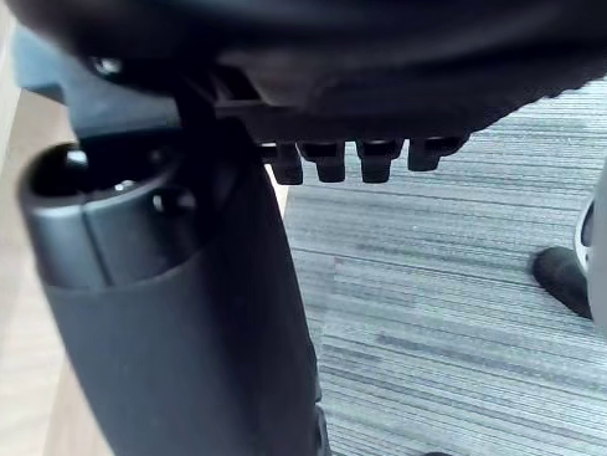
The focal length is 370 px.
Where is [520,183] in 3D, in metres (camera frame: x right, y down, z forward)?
(0.340, -0.070, 0.564)

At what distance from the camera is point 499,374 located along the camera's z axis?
0.537 m

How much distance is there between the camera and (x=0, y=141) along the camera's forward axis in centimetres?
28.7

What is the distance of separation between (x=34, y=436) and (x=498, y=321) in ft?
2.708

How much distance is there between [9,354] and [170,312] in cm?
76.4

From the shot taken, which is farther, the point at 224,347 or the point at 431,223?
the point at 431,223

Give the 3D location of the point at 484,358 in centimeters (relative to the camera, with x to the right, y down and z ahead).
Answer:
(27.4, 19.7, 54.8)

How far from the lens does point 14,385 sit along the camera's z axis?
2.153 ft

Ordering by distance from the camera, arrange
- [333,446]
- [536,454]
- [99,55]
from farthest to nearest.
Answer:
[333,446] > [536,454] > [99,55]

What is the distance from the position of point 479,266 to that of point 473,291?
0.131 ft

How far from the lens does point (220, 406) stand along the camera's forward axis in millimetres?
65

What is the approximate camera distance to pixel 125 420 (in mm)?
64

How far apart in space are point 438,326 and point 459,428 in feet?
0.493

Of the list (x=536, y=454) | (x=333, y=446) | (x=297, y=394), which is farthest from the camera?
(x=333, y=446)

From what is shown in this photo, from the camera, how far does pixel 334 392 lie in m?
0.622

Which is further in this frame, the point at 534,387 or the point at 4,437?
the point at 4,437

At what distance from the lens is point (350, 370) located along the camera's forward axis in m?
0.618

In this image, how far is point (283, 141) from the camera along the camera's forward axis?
0.267 ft

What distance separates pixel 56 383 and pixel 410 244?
700 millimetres

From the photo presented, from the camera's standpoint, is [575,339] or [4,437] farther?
[4,437]

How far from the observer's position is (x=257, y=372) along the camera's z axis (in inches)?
2.72

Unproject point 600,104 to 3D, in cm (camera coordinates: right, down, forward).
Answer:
(45.1, -18.7, 53.9)

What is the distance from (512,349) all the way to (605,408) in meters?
0.135
